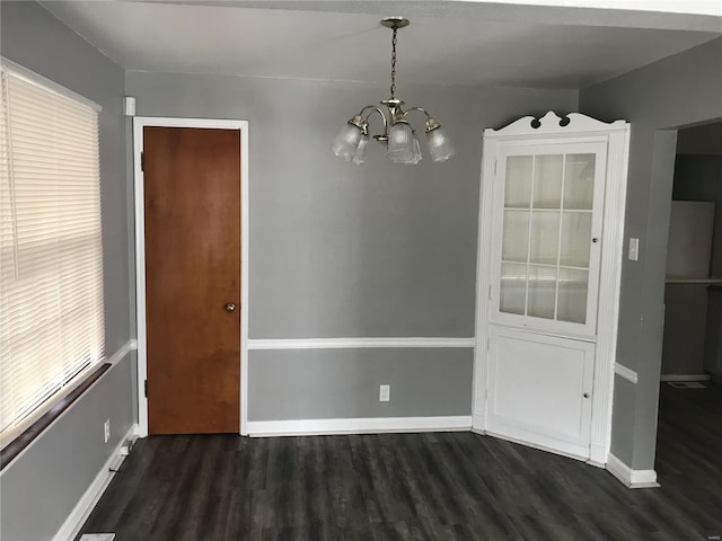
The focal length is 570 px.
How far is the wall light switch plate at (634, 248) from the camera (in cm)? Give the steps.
Edges: (634, 237), (633, 261)
True size ≈ 13.6 cm
Apparent size = √((634 − 633)² + (261 − 237)²) = 24 px
Distance from the camera = focal length × true size / apparent size = 570 × 13.6 / 24 = 323.0 cm
